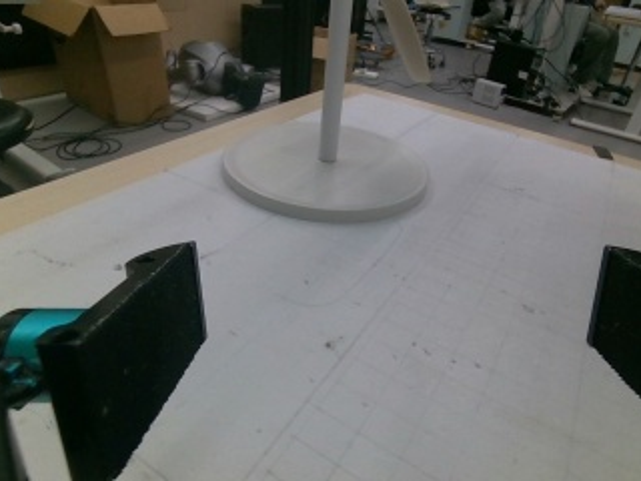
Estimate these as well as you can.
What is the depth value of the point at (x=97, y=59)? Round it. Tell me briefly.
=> I'd say 192 centimeters.
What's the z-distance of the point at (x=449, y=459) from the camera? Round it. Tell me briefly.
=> Estimated at 20 centimeters.
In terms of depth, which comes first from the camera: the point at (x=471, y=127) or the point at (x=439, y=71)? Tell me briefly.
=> The point at (x=471, y=127) is closer to the camera.
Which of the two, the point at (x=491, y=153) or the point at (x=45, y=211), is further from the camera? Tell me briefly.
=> The point at (x=491, y=153), I'd say.
